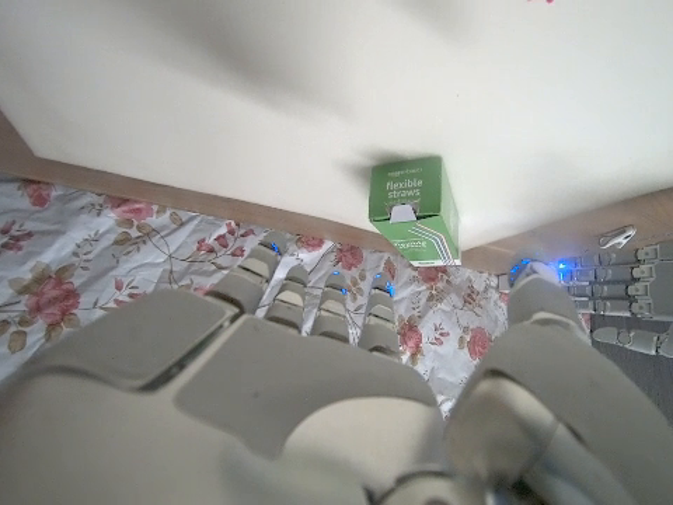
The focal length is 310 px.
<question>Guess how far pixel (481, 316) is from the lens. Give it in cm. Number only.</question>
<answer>76.2</answer>
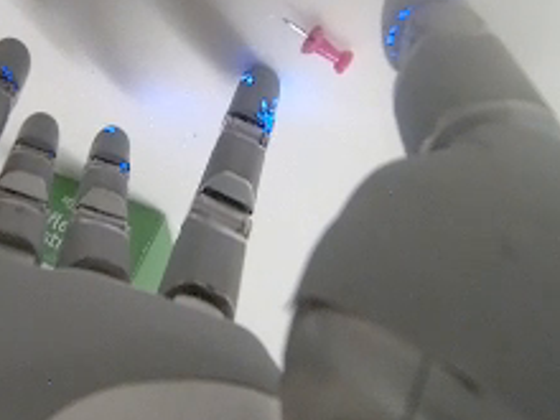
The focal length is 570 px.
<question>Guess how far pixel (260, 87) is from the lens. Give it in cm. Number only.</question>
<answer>19.1</answer>
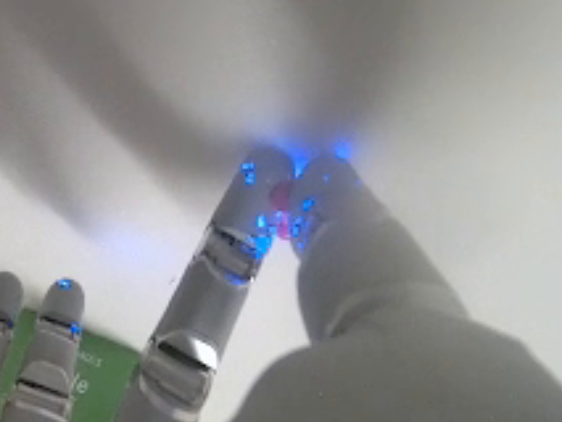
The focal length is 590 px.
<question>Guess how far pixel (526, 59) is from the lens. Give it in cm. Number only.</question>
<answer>13.0</answer>
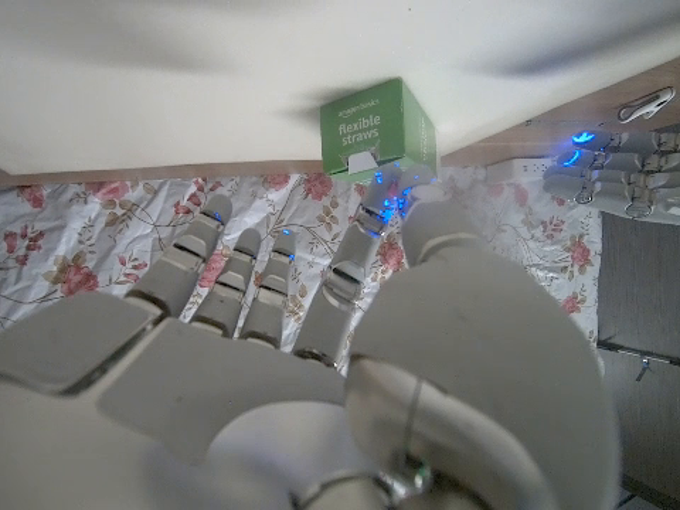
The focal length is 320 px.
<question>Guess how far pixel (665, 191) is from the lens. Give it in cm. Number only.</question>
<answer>25.5</answer>
